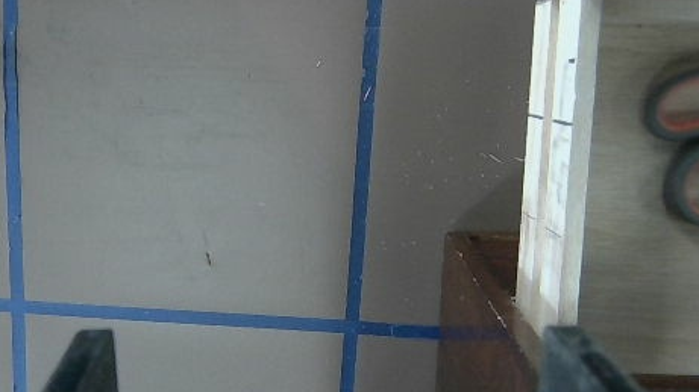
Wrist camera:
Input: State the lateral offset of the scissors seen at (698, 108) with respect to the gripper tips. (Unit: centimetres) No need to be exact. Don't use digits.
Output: right by eighteen centimetres
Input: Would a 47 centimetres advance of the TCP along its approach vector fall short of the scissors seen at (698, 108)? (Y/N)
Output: N
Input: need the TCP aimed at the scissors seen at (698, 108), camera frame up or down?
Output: up
